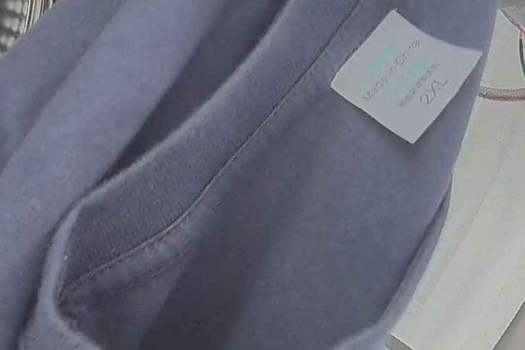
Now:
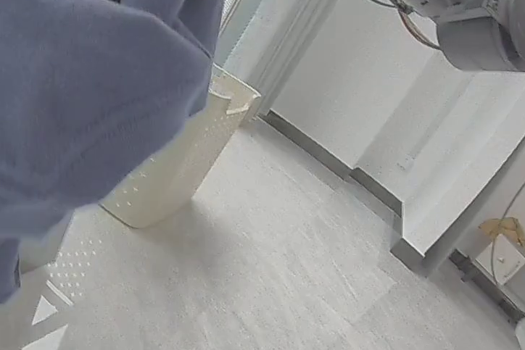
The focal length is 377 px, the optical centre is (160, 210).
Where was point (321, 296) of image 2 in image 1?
out of view
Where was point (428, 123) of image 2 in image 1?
[435, 266]
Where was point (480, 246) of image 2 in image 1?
out of view
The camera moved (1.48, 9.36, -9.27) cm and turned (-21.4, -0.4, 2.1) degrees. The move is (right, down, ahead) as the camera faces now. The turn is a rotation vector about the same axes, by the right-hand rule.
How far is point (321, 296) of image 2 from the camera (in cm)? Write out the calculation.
Same point in image 1: out of view, so can't triangulate
Depth by eye ≈ 101.1 cm
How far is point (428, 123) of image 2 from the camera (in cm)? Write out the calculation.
Same point in image 1: (435, 266)
Lens distortion: too large to triangulate
Depth by eye ≈ 215.9 cm
